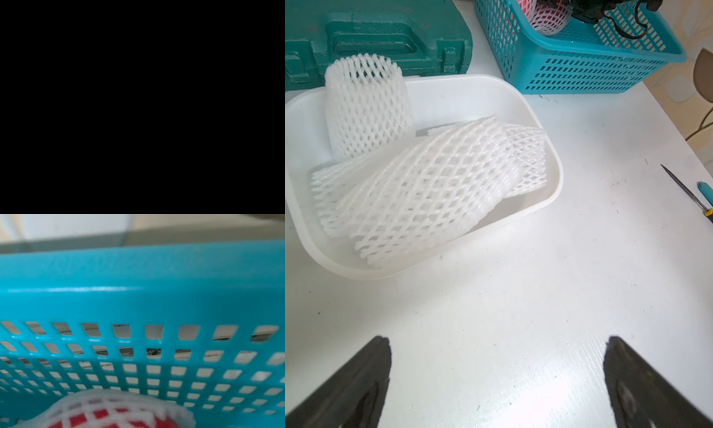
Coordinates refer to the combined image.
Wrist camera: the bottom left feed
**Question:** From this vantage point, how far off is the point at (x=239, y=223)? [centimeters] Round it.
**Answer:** About 11 centimeters.

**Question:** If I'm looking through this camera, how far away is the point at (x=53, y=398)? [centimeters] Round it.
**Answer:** 13 centimeters, roughly.

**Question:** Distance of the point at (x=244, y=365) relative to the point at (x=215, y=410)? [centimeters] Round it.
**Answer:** Best guess: 5 centimeters.

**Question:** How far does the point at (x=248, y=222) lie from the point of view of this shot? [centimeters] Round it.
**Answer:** The depth is 11 centimeters.

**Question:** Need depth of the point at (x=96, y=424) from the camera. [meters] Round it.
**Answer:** 0.07 meters.

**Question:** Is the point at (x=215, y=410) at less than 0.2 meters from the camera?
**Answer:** Yes.

